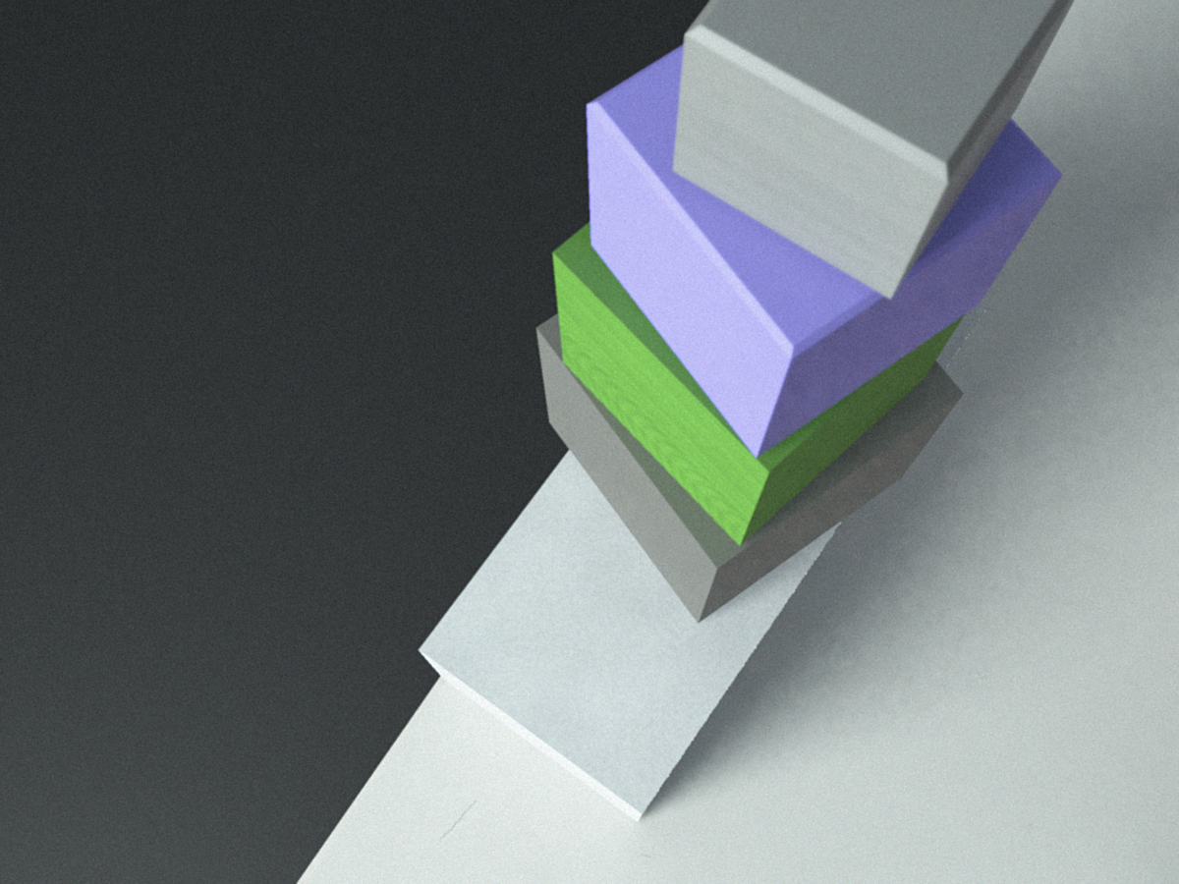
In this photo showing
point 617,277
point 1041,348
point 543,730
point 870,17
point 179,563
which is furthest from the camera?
point 179,563

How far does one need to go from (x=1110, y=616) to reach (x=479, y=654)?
0.145m

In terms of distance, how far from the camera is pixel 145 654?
0.973 metres

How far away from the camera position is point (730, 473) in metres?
0.190

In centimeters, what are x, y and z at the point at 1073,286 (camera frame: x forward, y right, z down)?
(32.9, 11.7, -3.8)

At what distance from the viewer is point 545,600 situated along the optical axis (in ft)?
0.865

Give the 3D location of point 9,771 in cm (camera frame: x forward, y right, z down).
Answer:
(95.0, -40.6, 23.1)

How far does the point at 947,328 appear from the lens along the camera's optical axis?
19.5cm

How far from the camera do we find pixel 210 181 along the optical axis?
42.77 inches

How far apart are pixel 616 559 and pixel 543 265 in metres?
0.811

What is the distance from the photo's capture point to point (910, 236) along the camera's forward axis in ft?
0.419

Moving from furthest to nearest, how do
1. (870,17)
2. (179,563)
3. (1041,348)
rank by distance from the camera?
1. (179,563)
2. (1041,348)
3. (870,17)

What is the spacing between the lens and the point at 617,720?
257mm

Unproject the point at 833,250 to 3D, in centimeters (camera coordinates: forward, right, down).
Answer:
(13.9, 2.5, -2.0)

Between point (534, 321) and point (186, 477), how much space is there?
28.7 centimetres

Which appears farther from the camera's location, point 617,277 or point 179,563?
point 179,563

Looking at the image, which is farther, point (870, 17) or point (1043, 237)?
point (1043, 237)

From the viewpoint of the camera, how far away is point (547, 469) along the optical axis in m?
1.010

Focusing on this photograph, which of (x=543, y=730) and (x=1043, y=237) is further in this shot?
(x=1043, y=237)

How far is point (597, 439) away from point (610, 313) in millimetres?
58

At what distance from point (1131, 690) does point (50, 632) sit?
33.56 inches

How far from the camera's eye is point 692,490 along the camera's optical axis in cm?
21.5

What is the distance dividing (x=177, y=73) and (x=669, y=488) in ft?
3.327
